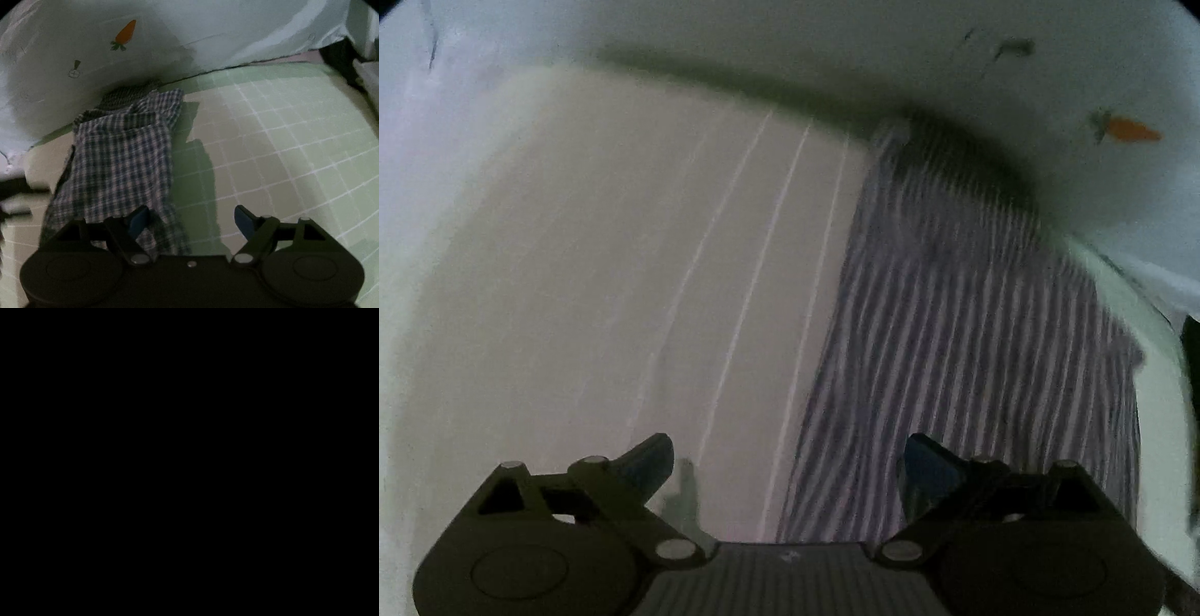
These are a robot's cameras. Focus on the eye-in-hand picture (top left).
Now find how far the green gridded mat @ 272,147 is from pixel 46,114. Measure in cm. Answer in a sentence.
Between pixel 46,114 and the green gridded mat @ 272,147, the distance is 56.7 centimeters.
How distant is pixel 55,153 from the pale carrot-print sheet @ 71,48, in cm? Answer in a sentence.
The direct distance between the pale carrot-print sheet @ 71,48 and pixel 55,153 works out to 27.9 centimeters.
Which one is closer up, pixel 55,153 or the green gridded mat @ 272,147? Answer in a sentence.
For pixel 55,153 versus the green gridded mat @ 272,147, closer to the camera is the green gridded mat @ 272,147.
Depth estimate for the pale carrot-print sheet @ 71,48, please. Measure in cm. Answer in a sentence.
From where the picture was taken, the pale carrot-print sheet @ 71,48 is about 22.8 centimeters away.
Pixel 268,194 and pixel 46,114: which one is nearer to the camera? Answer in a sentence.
Of pixel 268,194 and pixel 46,114, the one in front from the camera's view is pixel 268,194.
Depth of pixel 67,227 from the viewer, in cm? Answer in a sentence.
From the lens, pixel 67,227 is about 7.0 centimeters away.
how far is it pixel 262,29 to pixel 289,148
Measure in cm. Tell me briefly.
Straight-line distance, pixel 262,29 to pixel 289,148: 30.3 centimeters.
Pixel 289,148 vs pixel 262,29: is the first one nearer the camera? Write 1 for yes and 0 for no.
1
